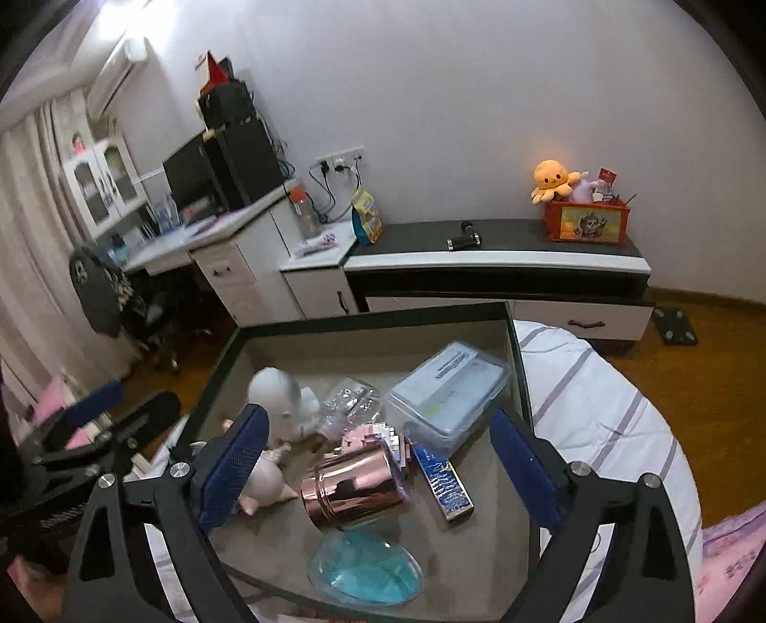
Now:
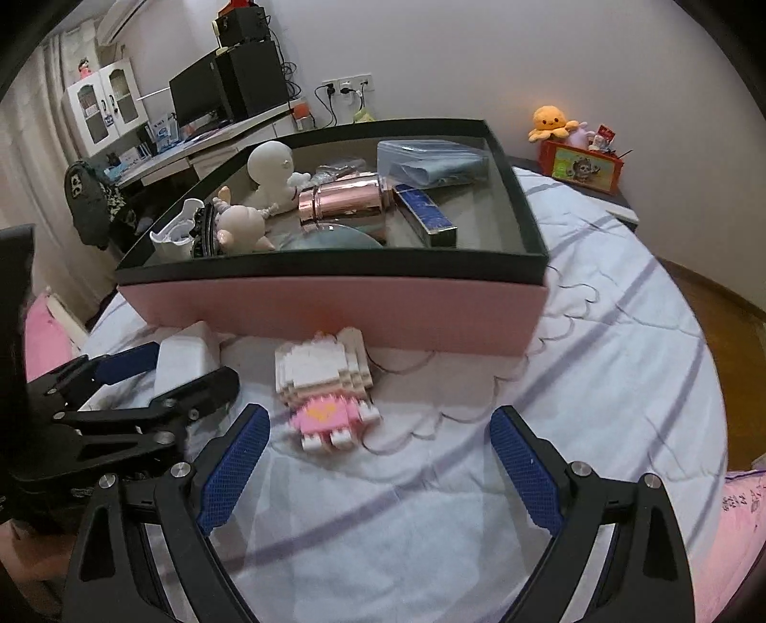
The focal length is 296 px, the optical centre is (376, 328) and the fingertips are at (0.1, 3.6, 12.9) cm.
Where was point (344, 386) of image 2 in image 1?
out of view
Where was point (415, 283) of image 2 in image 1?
out of view
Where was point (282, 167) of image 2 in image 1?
[288, 403]
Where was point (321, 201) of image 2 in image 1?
[330, 489]
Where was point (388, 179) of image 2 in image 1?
[403, 436]
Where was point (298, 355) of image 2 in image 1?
out of view
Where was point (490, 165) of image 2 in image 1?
[513, 384]
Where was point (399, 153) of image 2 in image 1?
[413, 408]
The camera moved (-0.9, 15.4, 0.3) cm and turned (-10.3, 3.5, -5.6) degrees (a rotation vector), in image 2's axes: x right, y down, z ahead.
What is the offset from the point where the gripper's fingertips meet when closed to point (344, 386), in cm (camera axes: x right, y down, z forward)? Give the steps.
Match in image 1: out of view, so can't triangulate
Depth ≈ 11.9 cm
Right of the camera = (x − centre x) × depth ÷ focal length = (344 − 376) × 11.9 ÷ 296 = -1.3 cm
Down from the camera = (y − centre y) × depth ÷ focal length = (386 − 328) × 11.9 ÷ 296 = 2.3 cm
Offset = (right, down, depth) − fingertips = (-1.3, 2.3, 11.9) − (0.1, 3.6, 12.9) = (-1.4, -1.3, -1.0) cm
Between the fingers? maybe
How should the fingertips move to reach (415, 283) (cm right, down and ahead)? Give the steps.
Match in image 1: out of view, so can't triangulate
Depth ≈ 11.1 cm
Right of the camera = (x − centre x) × depth ÷ focal length = (415 − 376) × 11.1 ÷ 296 = 1.5 cm
Down from the camera = (y − centre y) × depth ÷ focal length = (283 − 328) × 11.1 ÷ 296 = -1.7 cm
Offset = (right, down, depth) − fingertips = (1.5, -1.7, 11.1) − (0.1, 3.6, 12.9) = (1.4, -5.3, -1.8) cm
Between the fingers? no
